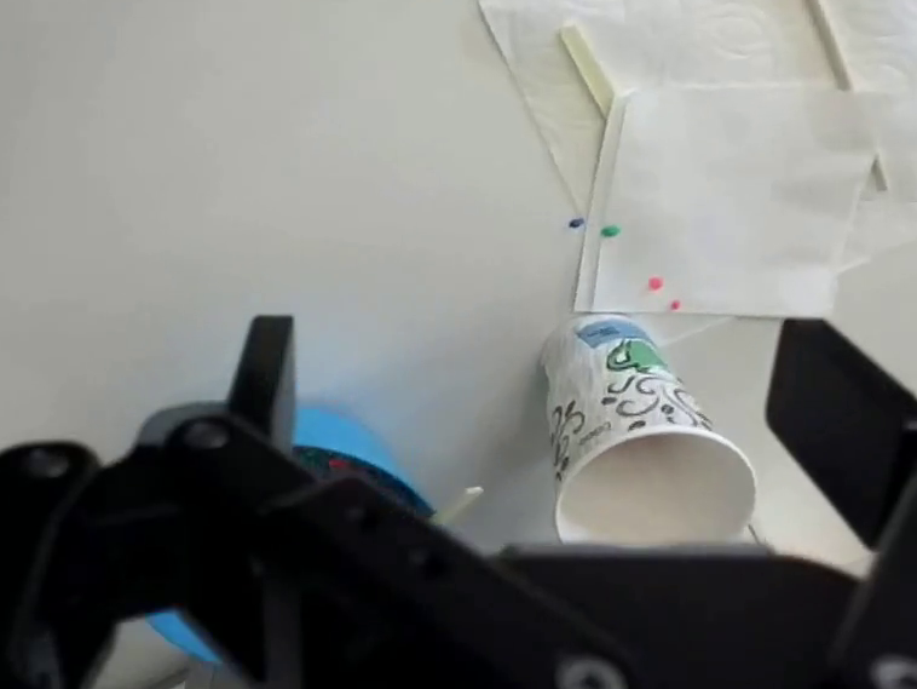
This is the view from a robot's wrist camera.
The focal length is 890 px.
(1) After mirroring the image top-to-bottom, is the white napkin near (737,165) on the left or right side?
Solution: right
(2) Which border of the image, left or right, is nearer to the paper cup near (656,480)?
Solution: right
